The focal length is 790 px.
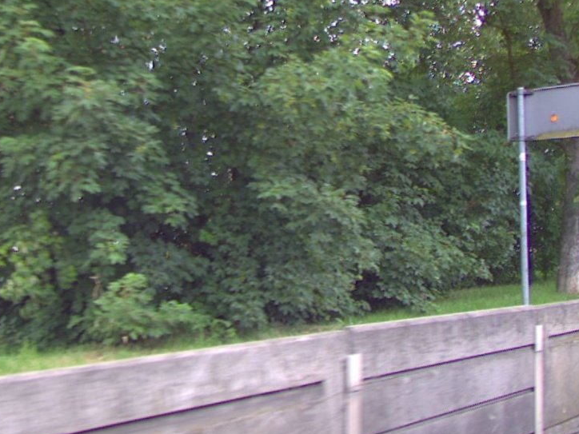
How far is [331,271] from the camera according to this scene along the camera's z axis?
9.55 metres

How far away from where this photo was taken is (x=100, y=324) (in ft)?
26.0

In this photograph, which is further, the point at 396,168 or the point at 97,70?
the point at 396,168

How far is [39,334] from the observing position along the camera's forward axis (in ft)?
28.8

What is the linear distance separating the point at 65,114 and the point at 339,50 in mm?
3168

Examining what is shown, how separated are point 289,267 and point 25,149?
10.2 feet

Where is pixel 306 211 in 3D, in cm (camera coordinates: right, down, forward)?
(15, -5, 788)

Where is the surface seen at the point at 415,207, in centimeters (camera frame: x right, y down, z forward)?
(190, -14, 1330)

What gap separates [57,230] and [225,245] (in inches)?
75.8

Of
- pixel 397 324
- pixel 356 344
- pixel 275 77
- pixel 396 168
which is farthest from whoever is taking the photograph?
pixel 396 168

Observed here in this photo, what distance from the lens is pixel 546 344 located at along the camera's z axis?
5.38m

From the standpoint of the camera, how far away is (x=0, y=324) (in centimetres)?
994

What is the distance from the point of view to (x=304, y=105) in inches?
291

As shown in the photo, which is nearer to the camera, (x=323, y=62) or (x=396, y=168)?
(x=323, y=62)

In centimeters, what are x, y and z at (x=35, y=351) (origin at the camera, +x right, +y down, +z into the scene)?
(-270, 141, 825)

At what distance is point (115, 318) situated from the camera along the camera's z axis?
23.5ft

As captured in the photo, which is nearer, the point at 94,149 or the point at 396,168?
the point at 94,149

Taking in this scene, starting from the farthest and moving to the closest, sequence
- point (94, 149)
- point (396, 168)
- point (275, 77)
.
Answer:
point (396, 168) → point (275, 77) → point (94, 149)

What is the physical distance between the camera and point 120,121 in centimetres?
705

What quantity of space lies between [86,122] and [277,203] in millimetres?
1999

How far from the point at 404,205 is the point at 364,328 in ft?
14.1

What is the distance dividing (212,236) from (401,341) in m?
2.34

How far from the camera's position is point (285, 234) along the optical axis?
918 centimetres
